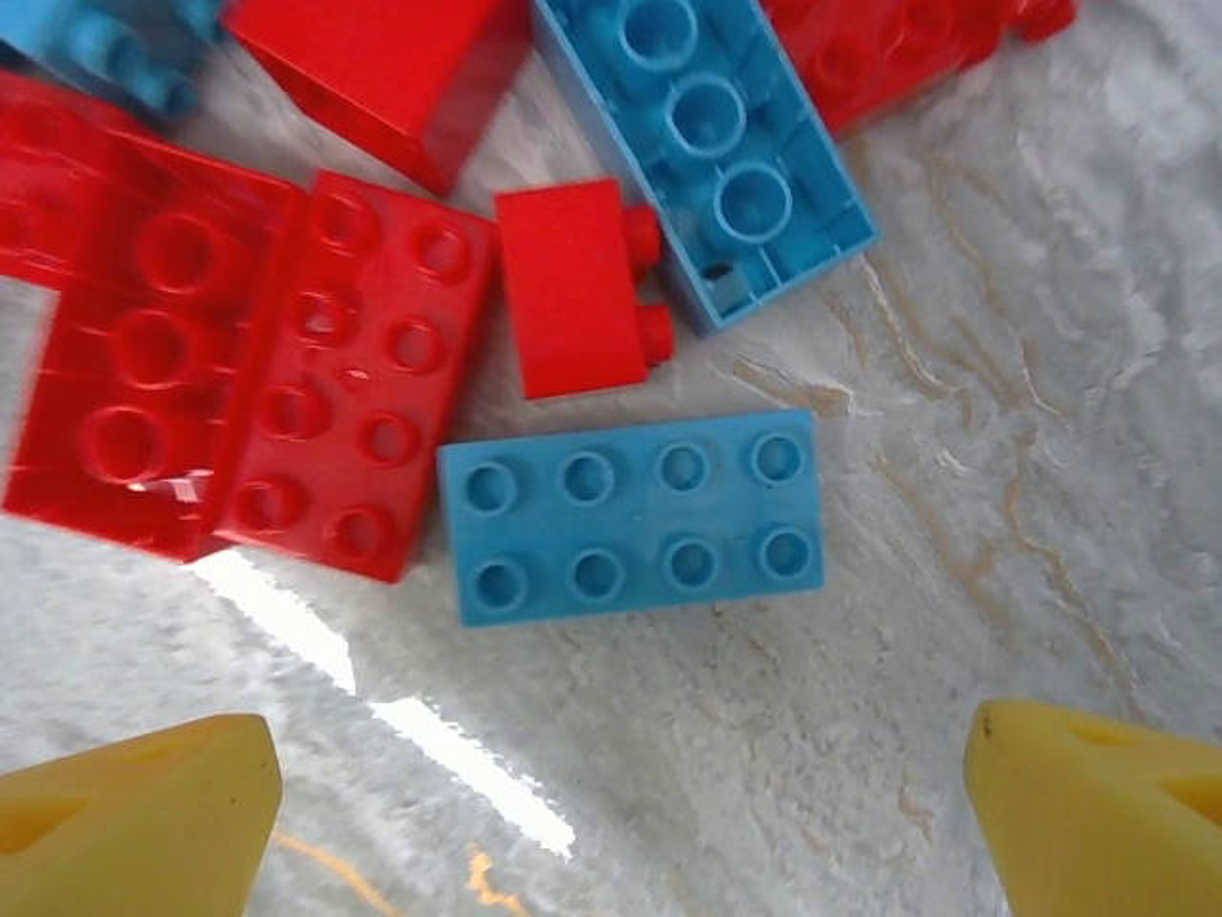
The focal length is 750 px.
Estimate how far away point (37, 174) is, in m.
0.12
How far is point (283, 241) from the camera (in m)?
0.12
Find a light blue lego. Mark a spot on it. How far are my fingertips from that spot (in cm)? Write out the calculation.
Where the fingertips would meet: pixel (622, 741), depth ≈ 9.3 cm
Light blue lego: pixel (684, 94), depth ≈ 12.1 cm
Forward = object depth - fingertip depth = 12.1 - 9.3 = 2.8 cm
Right of the fingertips ≈ 1.0 cm
Down from the fingertips ≈ -9.5 cm
Distance = √(forward² + right² + down²) = √(2.8² + 1.0² + (-9.5)²) = 10.0 cm
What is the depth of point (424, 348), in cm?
12.4
